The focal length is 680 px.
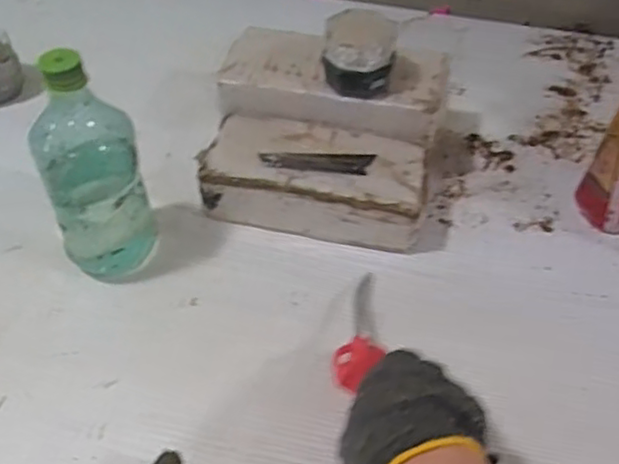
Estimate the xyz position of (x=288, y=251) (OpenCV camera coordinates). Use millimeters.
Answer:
(-20, 18, 631)

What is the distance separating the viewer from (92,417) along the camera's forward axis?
0.516 m

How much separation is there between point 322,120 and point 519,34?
39.5 cm

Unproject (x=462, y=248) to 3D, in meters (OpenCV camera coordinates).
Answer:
(0.145, 0.016, 0.642)

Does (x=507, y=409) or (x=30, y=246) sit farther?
(x=30, y=246)

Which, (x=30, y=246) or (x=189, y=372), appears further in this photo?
(x=30, y=246)

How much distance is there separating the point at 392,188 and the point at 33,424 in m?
0.352

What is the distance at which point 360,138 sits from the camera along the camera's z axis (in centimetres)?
65.9

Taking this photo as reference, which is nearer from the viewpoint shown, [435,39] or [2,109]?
[2,109]

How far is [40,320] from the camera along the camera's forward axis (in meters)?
0.577

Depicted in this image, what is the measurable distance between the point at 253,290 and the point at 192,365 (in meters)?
0.088

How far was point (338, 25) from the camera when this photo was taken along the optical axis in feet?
2.023

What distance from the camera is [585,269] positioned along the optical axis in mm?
624

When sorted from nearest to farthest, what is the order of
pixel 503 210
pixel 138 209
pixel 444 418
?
1. pixel 444 418
2. pixel 138 209
3. pixel 503 210

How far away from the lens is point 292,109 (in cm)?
66.4

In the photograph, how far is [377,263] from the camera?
2.026 ft

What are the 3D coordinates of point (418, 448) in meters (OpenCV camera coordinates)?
(0.060, 0.118, 0.370)

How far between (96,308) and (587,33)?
0.733 metres

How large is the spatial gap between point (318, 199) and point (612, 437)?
0.303 metres

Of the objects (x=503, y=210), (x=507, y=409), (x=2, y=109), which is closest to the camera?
(x=507, y=409)

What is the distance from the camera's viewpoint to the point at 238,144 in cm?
65.0

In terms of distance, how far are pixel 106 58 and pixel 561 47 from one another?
0.649m

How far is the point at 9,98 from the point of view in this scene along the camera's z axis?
75.8 cm
